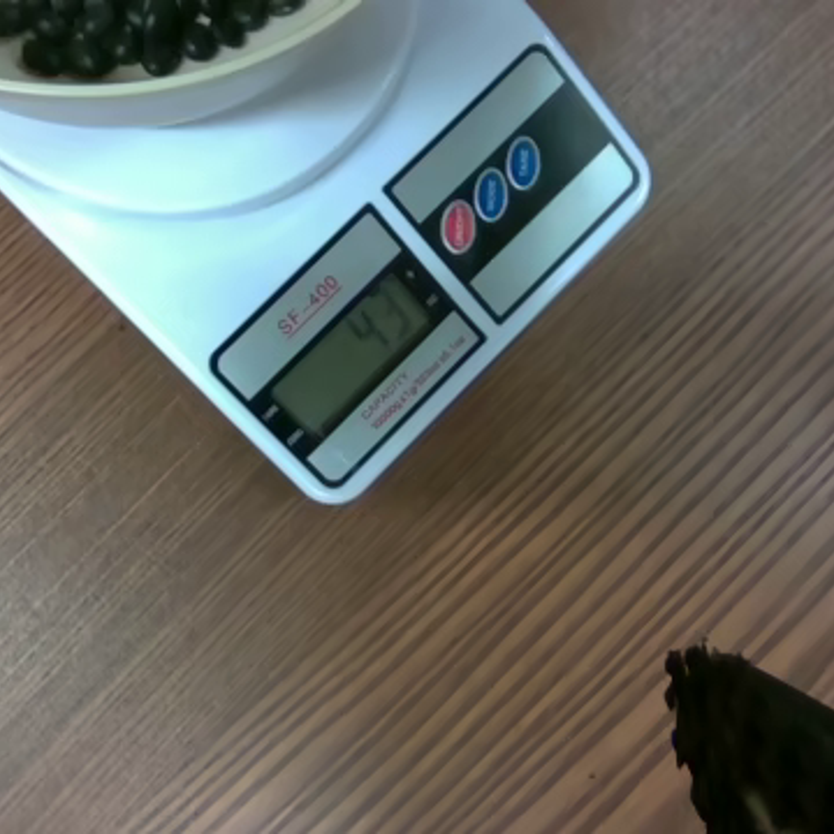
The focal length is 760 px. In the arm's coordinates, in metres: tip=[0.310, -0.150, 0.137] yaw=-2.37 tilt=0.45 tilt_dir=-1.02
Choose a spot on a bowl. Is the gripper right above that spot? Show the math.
Bowl: at (195, 96)
Spot straight below the gripper: (293, 513)
Gap right in the image ≈ -0.023 m
Gap up in the image ≈ 0.095 m
Image right, in the arm's axes = (cos(yaw), sin(yaw)) = (cos(-2.37), sin(-2.37)) = (-0.717, -0.697)
Image up, in the arm's axes = (-sin(yaw), cos(yaw)) = (0.697, -0.717)
Move = gap right × image right + gap up × image up = -0.023 × (-0.717, -0.697) + 0.095 × (0.697, -0.717) = (0.083, -0.052) m
Goal = tip + move = (0.310, -0.150) + (0.083, -0.052) = (0.393, -0.202) m
Length of the move = √(0.083² + (-0.052)²) = 0.098 m
Lined up (within 0.02 m)? 0.098 ≥ 0.02, so no
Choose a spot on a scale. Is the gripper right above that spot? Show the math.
Scale: at (334, 235)
Spot straight below the gripper: (293, 513)
Gap right in the image ≈ 0.011 m
Gap up in the image ≈ 0.084 m
Image right, in the arm's axes = (cos(yaw), sin(yaw)) = (cos(-2.37), sin(-2.37)) = (-0.717, -0.697)
Image up, in the arm's axes = (-sin(yaw), cos(yaw)) = (0.697, -0.717)
Move = gap right × image right + gap up × image up = 0.011 × (-0.717, -0.697) + 0.084 × (0.697, -0.717) = (0.051, -0.068) m
Goal = tip + move = (0.310, -0.150) + (0.051, -0.068) = (0.361, -0.218) m
Length of the move = √(0.051² + (-0.068)²) = 0.085 m
Lined up (within 0.02 m)? 0.085 ≥ 0.02, so no
